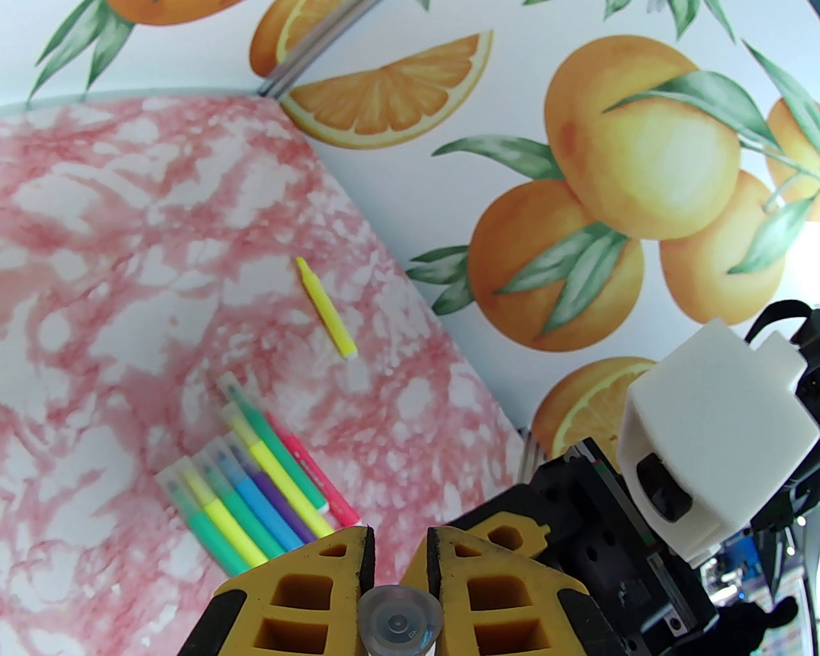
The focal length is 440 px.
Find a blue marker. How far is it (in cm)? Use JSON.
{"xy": [218, 450], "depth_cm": 27.2}
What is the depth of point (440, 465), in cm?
48.1
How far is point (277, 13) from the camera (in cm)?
44.0
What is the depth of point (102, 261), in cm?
26.9
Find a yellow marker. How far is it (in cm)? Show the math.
Pixel: (323, 303)
Endpoints: (297, 257), (351, 356)
Span in the image = sqrt((351 - 297)^2 + (356 - 257)^2) = 113 px
Actual span ≈ 12.0 cm
Distance from the camera = focal length * actual span / span in the image = 440 * 12.0 / 113 = 46.7 cm
